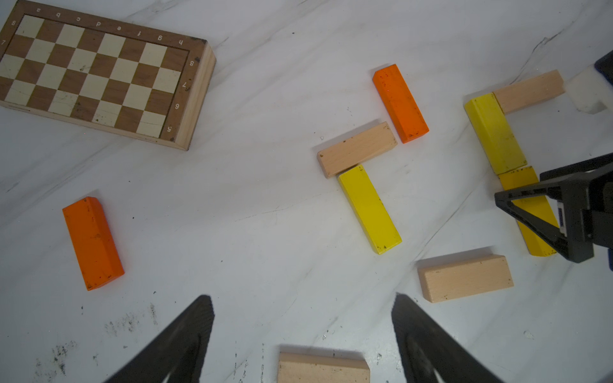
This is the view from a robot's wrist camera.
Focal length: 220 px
Q1. Tell me how much farther the gripper must advance to line up with the chequered board at column 75, row 71. (Unit: millimeters)
A1. 208 mm.

Q2. what sideways move puts the gripper in line with the chequered board at column 75, row 71, in millimeters?
A2. Left: 257 mm.

Q3. Is my hand nearer to the beige plank at column 465, row 278 or to the orange block at column 84, row 214?
A3. The beige plank.

Q4. Would you say the end effector should go up or down, in its camera view, to point directly at the beige block at column 301, row 369?
A4. Down.

